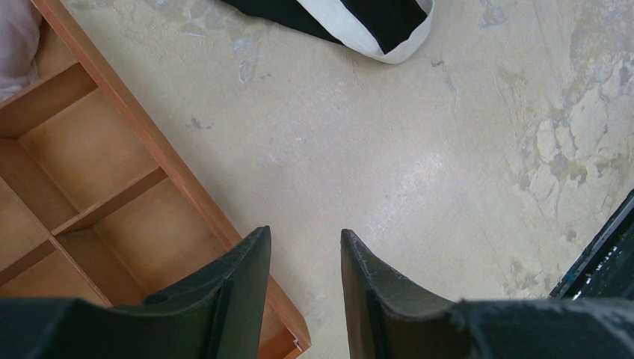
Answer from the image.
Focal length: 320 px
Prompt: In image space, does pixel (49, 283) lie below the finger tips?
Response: yes

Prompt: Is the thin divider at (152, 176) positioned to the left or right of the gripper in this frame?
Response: left

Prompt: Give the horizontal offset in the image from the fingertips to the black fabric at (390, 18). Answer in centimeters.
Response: 7cm to the right

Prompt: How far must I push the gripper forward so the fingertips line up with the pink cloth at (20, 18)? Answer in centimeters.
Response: around 15cm

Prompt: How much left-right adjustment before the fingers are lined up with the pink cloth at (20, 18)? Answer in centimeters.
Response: 20cm to the left

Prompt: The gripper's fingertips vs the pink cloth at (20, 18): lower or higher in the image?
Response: lower

